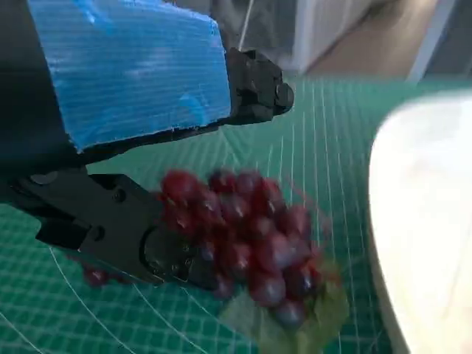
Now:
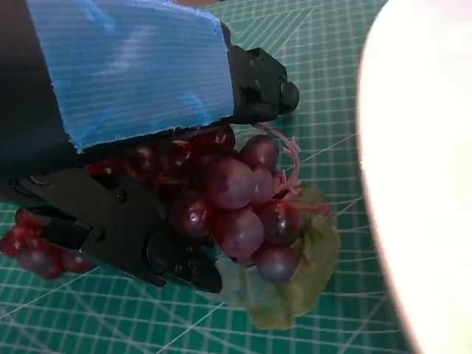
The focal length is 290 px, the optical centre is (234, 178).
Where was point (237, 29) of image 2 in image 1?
hidden
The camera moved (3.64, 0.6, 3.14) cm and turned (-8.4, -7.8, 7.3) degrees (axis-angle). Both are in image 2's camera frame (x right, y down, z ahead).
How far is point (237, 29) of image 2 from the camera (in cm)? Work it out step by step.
Same point in image 1: hidden, so can't triangulate
Depth ≈ 25.8 cm
